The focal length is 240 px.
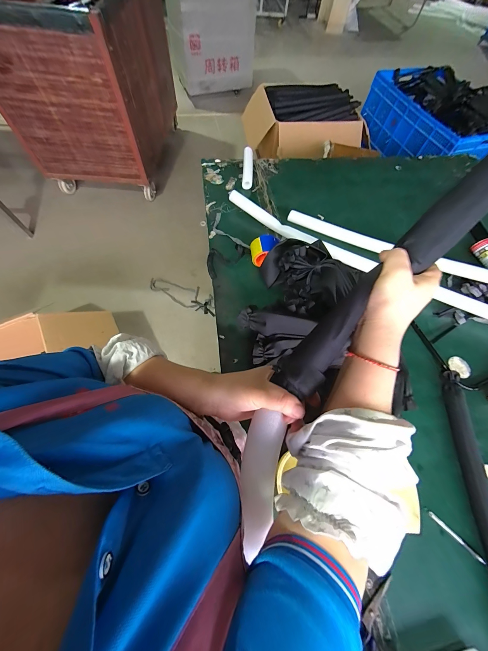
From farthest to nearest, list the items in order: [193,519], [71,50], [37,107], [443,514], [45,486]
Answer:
[37,107]
[71,50]
[443,514]
[193,519]
[45,486]

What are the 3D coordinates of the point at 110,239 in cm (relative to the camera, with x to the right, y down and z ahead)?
(-104.0, -69.3, 181.0)

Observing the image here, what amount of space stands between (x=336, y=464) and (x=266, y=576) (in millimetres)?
102

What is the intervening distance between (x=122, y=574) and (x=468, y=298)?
3.679ft

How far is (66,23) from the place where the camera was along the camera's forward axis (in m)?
0.97

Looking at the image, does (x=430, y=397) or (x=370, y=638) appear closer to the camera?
(x=370, y=638)

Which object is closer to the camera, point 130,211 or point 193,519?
point 193,519

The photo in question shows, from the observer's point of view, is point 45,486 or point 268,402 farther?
point 268,402

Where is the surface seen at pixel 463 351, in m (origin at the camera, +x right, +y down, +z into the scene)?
(0.719, 0.077, 0.798)

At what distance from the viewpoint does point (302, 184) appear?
3.465 feet

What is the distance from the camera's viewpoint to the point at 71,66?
110.9 centimetres

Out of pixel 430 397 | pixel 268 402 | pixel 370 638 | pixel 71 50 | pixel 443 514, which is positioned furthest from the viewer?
pixel 71 50

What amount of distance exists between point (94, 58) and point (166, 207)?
35.78 inches

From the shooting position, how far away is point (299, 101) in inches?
72.74

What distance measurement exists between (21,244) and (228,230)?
1751mm

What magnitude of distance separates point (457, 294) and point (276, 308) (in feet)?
2.18

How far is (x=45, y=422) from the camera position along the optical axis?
20.1 cm

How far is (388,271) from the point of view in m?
0.26

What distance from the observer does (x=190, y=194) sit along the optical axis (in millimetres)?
1963

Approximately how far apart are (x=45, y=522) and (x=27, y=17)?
1.89 meters

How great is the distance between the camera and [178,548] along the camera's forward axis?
0.17 metres

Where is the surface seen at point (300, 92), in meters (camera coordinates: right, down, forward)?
(0.467, -1.945, 1.862)

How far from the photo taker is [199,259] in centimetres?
171.8
